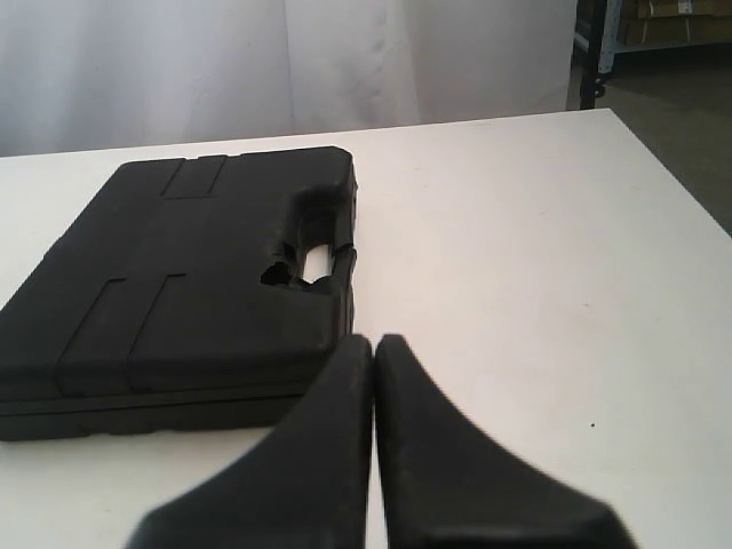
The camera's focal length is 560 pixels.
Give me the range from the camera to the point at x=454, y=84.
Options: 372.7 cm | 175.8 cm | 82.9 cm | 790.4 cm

82.9 cm

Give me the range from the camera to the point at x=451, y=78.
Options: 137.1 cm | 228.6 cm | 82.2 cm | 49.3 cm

82.2 cm

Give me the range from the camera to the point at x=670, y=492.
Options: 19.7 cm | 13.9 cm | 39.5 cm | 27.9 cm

27.9 cm

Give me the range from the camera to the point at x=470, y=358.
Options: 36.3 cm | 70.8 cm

36.3 cm

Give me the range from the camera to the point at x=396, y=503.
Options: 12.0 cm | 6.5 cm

6.5 cm

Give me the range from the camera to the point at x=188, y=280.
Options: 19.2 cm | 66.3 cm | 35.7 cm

35.7 cm

